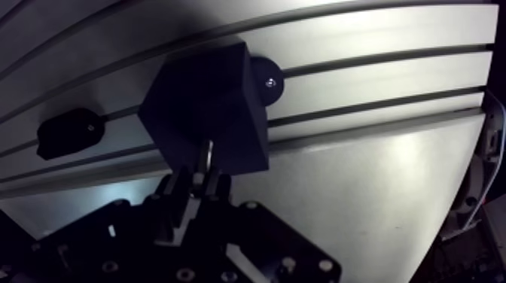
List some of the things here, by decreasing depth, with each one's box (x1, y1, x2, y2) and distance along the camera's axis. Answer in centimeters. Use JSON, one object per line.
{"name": "black round object", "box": [465, 197, 477, 207], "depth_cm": 32.4}
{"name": "black plastic object", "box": [37, 108, 105, 160], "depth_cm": 26.6}
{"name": "black round object", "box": [251, 57, 284, 107], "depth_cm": 22.9}
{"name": "black plastic object", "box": [138, 43, 282, 175], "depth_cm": 17.3}

